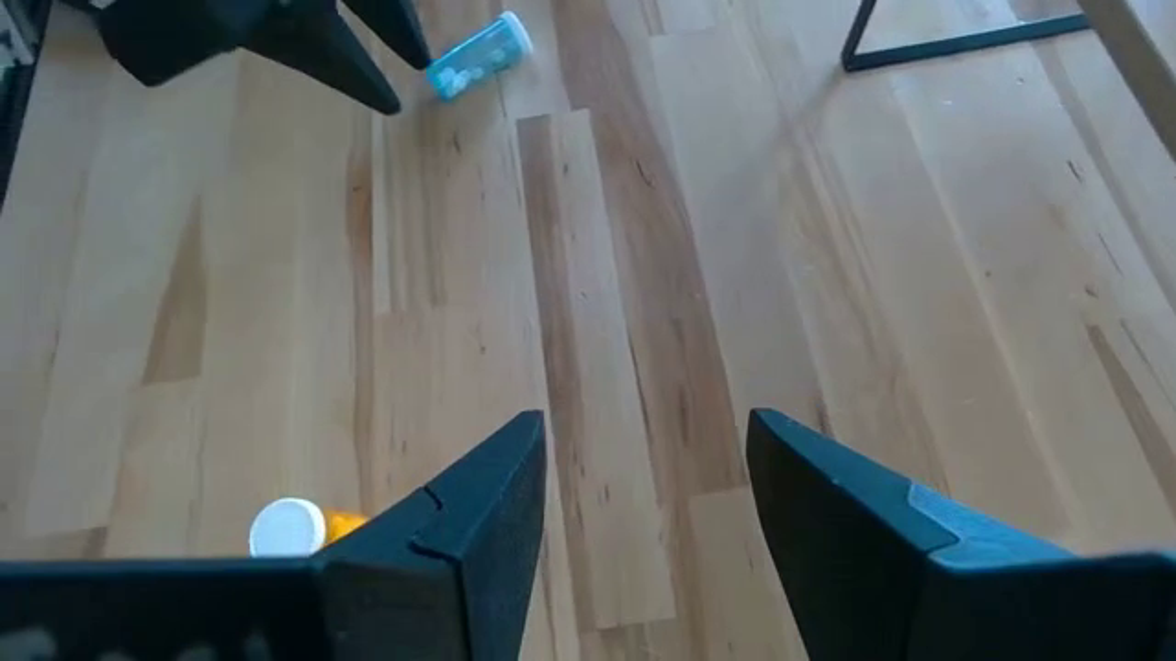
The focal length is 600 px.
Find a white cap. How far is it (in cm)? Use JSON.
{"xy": [287, 531], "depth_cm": 22.0}
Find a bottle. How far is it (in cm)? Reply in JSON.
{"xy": [497, 48], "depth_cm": 35.6}
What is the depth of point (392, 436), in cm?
29.1
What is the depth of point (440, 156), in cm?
34.7
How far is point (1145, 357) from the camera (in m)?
0.28
